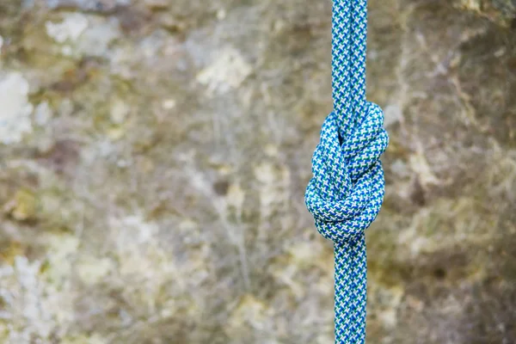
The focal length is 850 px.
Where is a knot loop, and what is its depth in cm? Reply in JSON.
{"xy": [347, 175], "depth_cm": 50.4}
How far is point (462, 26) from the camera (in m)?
0.661
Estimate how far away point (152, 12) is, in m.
0.662
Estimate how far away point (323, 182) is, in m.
0.500
